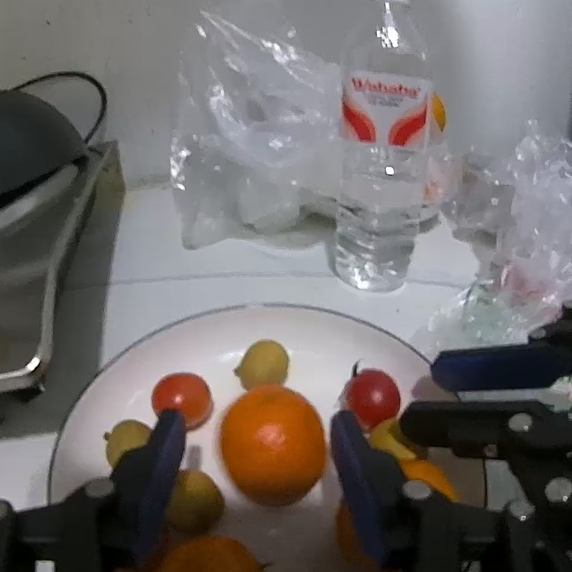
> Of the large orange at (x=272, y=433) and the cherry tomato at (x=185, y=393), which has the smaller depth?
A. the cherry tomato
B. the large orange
B.
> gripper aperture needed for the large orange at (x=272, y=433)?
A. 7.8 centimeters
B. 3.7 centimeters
B.
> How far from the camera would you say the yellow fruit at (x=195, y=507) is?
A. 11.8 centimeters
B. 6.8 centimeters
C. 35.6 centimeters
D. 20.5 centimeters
A.
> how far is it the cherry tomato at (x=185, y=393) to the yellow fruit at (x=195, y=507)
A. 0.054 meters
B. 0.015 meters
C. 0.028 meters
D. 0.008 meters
A.
